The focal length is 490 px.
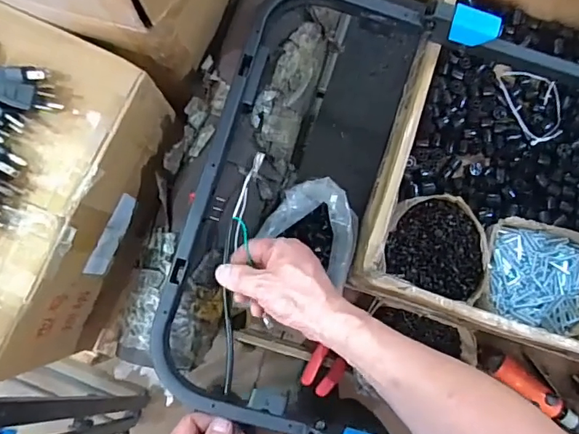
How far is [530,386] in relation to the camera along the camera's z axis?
730 mm

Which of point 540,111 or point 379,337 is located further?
point 540,111

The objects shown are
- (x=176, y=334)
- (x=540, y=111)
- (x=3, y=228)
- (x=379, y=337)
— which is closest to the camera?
(x=379, y=337)

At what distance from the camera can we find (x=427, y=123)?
0.752m

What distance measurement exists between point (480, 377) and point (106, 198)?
0.418 metres

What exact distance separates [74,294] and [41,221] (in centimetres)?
11.2

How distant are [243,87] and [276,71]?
0.162ft

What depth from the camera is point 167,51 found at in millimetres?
547

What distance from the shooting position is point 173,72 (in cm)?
60.2

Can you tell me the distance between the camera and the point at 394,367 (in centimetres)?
42.8

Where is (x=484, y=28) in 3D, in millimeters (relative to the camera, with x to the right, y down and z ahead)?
(222, -214, 538)

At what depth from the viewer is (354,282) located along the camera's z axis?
2.361 ft

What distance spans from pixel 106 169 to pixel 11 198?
0.086m

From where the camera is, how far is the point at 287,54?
1.906 feet

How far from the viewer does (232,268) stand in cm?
52.2

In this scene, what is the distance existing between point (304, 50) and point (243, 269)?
274 millimetres

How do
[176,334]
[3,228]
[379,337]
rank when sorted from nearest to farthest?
[379,337] < [3,228] < [176,334]

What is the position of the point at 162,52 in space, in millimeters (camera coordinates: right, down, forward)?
(-133, -177, 553)

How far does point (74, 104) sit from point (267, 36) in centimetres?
22.0

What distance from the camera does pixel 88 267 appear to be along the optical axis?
0.589 meters

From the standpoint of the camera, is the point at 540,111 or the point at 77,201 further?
the point at 540,111

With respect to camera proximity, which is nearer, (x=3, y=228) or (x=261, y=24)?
(x=3, y=228)

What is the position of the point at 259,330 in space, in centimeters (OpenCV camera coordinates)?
(-4.2, 17.2, 75.7)
